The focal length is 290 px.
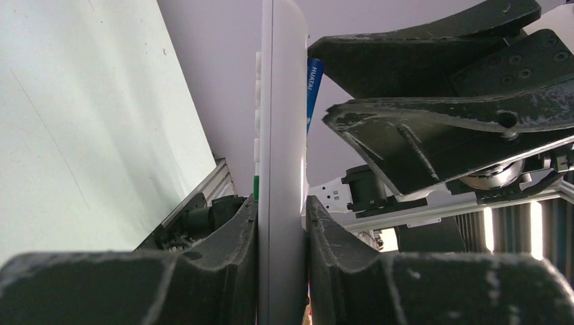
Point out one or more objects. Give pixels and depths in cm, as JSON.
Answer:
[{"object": "remote control", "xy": [281, 122], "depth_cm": 10.5}]

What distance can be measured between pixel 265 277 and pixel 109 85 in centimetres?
51.0

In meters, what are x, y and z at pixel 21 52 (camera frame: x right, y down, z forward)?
(-0.324, -0.134, 0.350)

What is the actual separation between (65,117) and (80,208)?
0.124 m

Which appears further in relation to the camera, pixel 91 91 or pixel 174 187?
pixel 174 187

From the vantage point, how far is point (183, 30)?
76.8 cm

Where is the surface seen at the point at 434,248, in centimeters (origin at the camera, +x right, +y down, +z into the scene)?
(47.0, 27.8, 93.5)

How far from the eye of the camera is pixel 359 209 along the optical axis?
51.3cm

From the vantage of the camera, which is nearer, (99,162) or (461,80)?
(461,80)

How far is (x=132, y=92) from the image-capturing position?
1.759ft

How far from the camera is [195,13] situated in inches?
29.66

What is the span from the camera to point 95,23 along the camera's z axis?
48.0 cm

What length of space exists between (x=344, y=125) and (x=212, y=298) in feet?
0.324

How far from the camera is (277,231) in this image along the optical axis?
10.2 centimetres

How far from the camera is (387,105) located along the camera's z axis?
12.4 cm

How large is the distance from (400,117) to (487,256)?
105mm

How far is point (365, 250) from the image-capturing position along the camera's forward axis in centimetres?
7.7

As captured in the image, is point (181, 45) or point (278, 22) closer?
point (278, 22)
